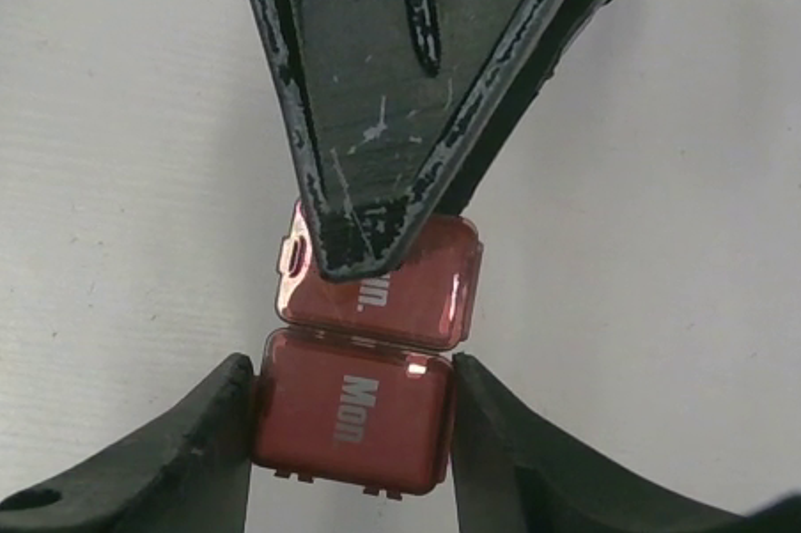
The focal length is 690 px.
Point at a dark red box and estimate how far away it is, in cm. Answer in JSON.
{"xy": [351, 413], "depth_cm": 13.6}
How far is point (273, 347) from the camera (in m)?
0.138
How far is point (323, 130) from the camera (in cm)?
10.5
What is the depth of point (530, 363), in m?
0.294
